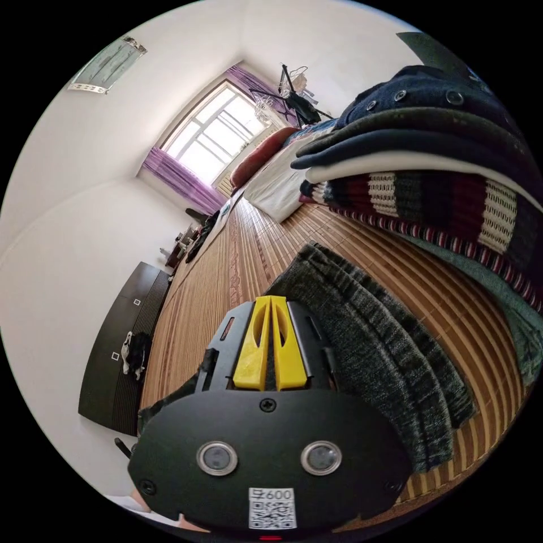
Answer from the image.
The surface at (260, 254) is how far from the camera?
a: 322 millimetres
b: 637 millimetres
a
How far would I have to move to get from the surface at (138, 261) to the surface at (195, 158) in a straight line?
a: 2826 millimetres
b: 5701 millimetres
a
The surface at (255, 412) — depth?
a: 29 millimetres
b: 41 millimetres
b
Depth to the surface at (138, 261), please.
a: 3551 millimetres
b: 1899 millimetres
b
